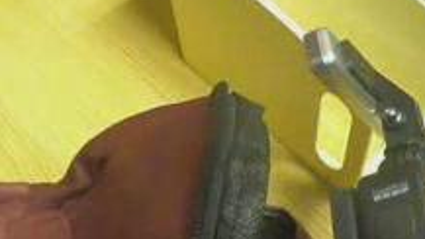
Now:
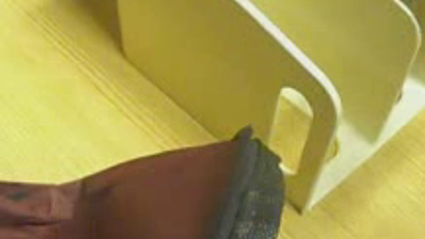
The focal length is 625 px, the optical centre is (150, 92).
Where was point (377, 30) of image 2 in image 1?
[414, 30]
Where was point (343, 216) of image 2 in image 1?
hidden
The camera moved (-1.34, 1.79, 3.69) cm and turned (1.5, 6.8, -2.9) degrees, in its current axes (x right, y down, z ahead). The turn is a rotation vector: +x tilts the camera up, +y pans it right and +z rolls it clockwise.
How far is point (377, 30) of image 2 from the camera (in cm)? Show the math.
Same point in image 1: (414, 30)
Lens distortion: too large to triangulate
Depth by eye: about 38.8 cm
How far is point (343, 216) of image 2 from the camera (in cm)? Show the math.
Same point in image 1: hidden, so can't triangulate
Depth by eye: about 41.6 cm
